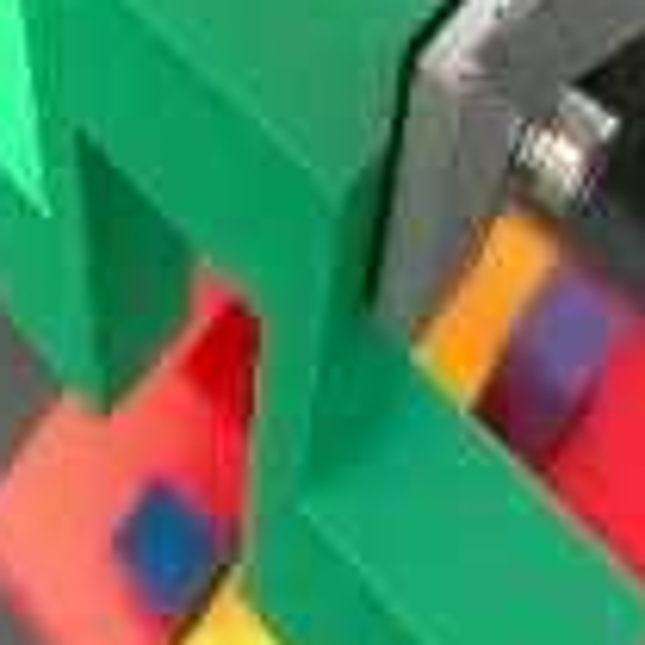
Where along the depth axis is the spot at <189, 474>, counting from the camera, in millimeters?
Along the camera's viewing axis, the spot at <189, 474> is 392 mm out.
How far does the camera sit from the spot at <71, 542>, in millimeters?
The depth of the spot at <71, 542> is 383 mm.
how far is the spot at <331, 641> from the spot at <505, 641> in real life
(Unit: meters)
The segment joining the spot at <505, 641> and the spot at <331, 641> has a length of 0.036 m.
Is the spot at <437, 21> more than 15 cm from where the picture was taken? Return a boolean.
false
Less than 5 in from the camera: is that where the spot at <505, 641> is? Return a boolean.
false
